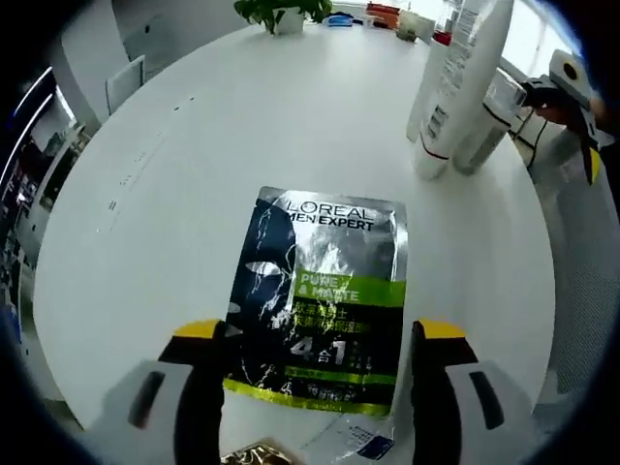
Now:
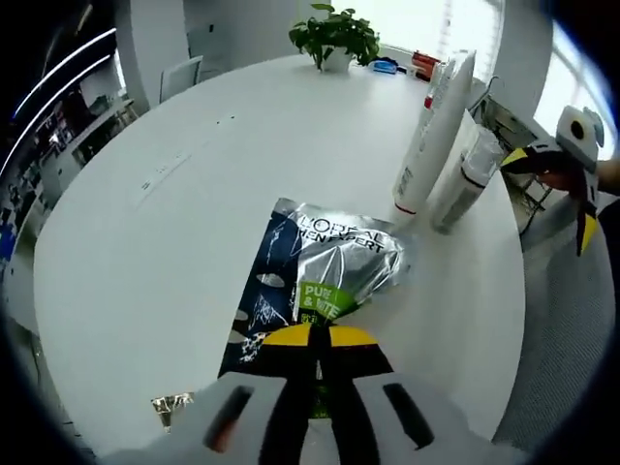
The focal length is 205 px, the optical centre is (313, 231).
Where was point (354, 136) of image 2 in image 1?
[339, 86]
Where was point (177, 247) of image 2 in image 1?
[169, 269]
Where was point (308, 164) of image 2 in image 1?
[300, 123]
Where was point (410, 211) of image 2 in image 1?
[442, 157]
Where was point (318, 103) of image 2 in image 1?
[284, 62]
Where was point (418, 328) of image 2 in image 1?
[476, 284]
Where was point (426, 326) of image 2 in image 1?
[482, 280]
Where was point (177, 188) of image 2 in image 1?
[148, 194]
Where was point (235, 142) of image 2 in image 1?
[203, 122]
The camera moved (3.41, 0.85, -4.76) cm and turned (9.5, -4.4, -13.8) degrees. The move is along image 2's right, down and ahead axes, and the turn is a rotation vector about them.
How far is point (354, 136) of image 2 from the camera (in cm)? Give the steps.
Match in image 1: (339, 86)
Lens distortion: too large to triangulate
Depth by eye ~ 32.3 cm
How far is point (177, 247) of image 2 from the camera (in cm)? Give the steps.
Match in image 1: (169, 269)
Lens distortion: too large to triangulate
Depth by eye ~ 19.2 cm
